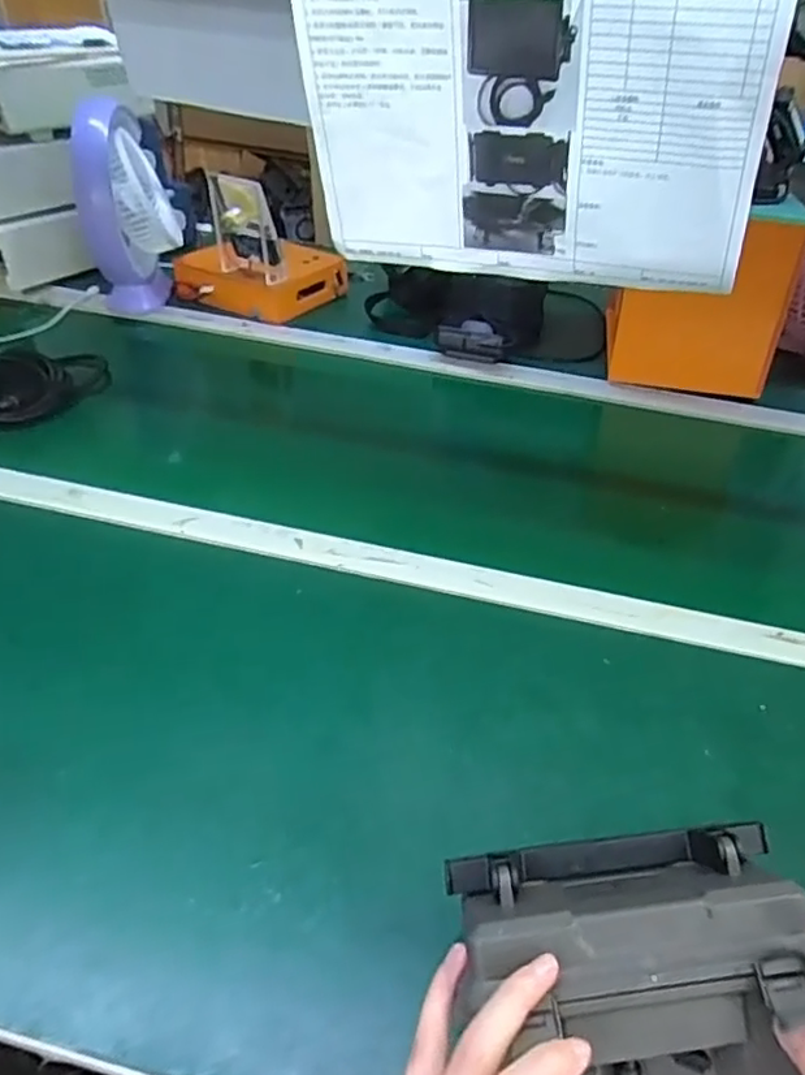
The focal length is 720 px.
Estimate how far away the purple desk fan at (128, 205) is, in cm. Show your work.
Edge pixels: (87, 98), (163, 306)
True span ≈ 32.3 cm
Apparent span = √((163 - 87)² + (306 - 98)²) = 221 px
Depth = focal length · true span / apparent span = 720 · 32.3 / 221 = 105.2 cm
